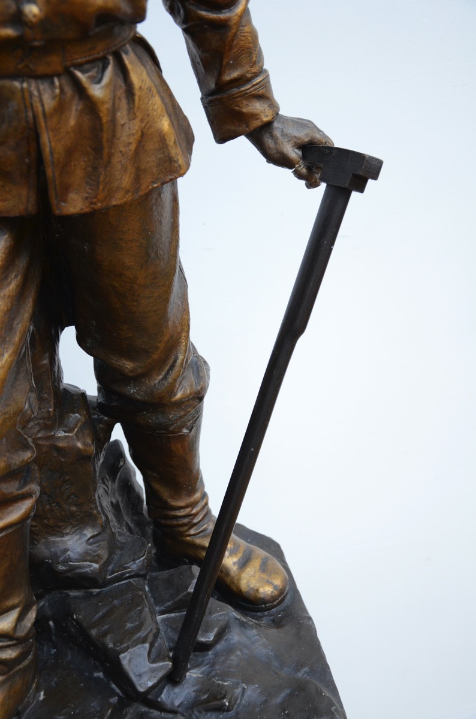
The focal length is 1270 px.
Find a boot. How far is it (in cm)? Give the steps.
Pixel: (197, 517)
Endpoints: (129, 426), (266, 607)
Size in pixels = sqrt((266 - 129)**2 + (607 - 426)**2) = 227 px
Real size ~ 12.4 cm
Distance = focal length * real size / size in pixels = 1270 * 12.4 / 227 = 69.4 cm
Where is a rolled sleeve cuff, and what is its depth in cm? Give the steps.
Pixel: (241, 108)
Endpoints: (210, 126), (271, 92)
Size in pixels = sqrt((271 - 210)**2 + (126 - 92)**2) = 70 px
Real size ~ 3.2 cm
Distance = focal length * real size / size in pixels = 1270 * 3.2 / 70 = 58.1 cm
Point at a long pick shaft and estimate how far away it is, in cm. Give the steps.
Pixel: (264, 411)
Endpoints: (175, 677), (340, 188)
Size in pixels = sqrt((340 - 175)**2 + (677 - 188)**2) = 516 px
Real size ~ 23.7 cm
Distance = focal length * real size / size in pixels = 1270 * 23.7 / 516 = 58.3 cm
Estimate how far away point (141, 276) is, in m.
0.57
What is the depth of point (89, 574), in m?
0.66
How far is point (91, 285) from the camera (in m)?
0.58
